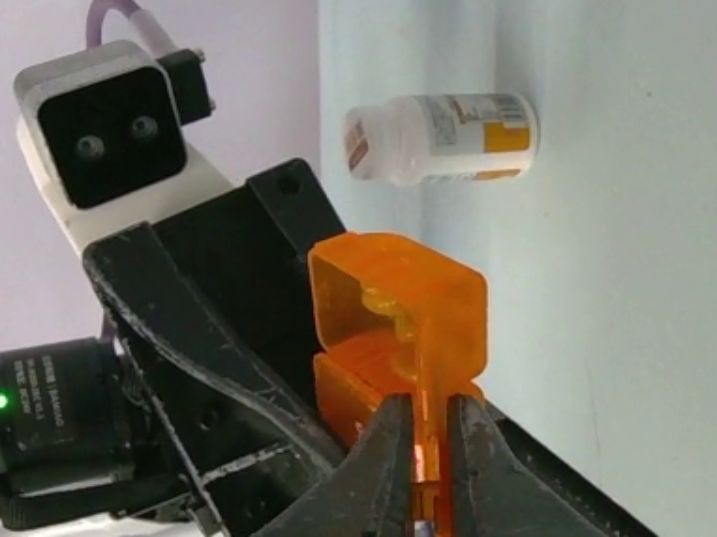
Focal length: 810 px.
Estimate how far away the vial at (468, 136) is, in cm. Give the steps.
Real span: about 11.1 cm
Endpoints: (344, 144), (537, 133)
Span in the image = sqrt((537 - 344)^2 + (144 - 133)^2) = 193 px
Depth = focal length * real span / span in the image = 810 * 11.1 / 193 = 46.6 cm
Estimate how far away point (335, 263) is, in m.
0.179
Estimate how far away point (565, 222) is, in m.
0.458
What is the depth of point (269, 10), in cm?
74.7
